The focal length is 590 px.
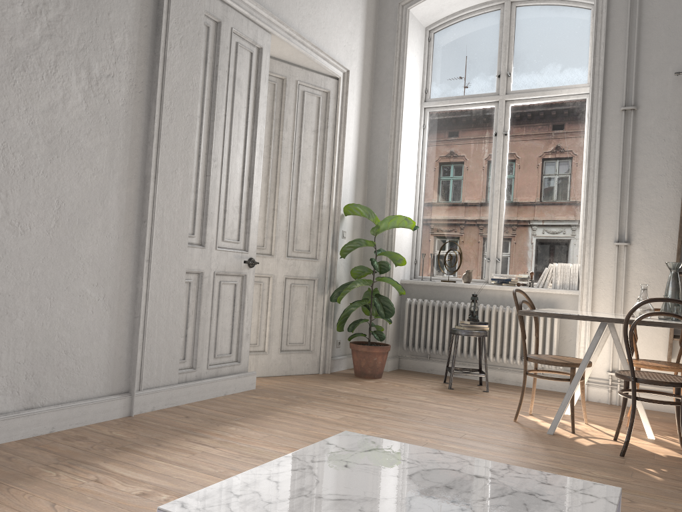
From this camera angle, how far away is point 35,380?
304 centimetres

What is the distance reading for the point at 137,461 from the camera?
274 centimetres

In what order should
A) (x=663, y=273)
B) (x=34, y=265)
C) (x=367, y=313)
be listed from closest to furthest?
1. (x=34, y=265)
2. (x=663, y=273)
3. (x=367, y=313)

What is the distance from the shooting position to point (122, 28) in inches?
135

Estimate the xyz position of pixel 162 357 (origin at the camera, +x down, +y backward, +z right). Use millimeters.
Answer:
(622, -3809, -1149)

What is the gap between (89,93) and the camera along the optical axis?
10.7ft

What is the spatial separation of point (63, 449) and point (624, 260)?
14.4 ft

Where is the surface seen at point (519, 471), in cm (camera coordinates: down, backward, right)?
(60, -168, 51)

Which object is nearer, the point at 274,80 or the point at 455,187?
the point at 274,80

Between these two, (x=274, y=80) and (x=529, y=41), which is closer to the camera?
(x=274, y=80)

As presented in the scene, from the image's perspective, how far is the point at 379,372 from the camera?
5.49 metres

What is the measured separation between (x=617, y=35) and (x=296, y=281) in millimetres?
3548

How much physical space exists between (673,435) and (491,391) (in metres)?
1.53

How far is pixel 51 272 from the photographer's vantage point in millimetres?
3099

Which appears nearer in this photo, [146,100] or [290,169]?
[146,100]

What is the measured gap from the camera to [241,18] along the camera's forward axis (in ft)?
14.4

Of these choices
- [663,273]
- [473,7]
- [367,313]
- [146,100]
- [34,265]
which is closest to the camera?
[34,265]

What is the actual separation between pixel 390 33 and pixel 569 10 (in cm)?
178

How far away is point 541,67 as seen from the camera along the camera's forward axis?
5942mm

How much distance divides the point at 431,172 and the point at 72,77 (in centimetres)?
408

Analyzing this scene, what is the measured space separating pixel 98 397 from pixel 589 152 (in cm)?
436

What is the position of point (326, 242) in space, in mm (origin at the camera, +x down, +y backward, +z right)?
(-177, -5589, -142)

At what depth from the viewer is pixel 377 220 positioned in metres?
5.65
